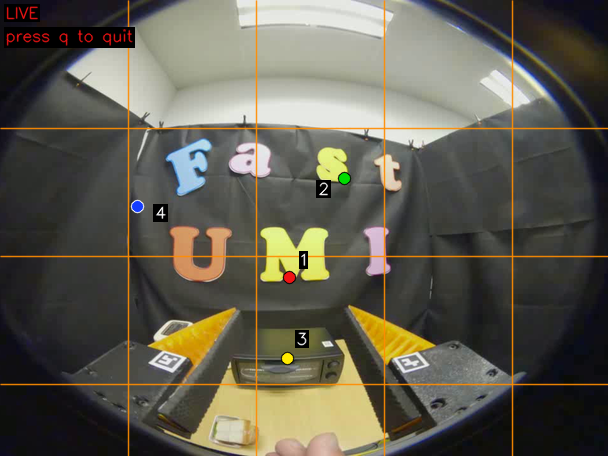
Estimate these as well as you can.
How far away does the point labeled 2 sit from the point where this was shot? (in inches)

about 44.3 inches

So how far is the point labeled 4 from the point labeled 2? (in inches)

about 46.6 inches

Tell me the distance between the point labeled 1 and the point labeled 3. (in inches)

about 21.6 inches

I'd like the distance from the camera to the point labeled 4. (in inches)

about 32.2 inches

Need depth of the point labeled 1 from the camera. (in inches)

about 39.1 inches

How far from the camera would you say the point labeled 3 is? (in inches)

about 18.3 inches

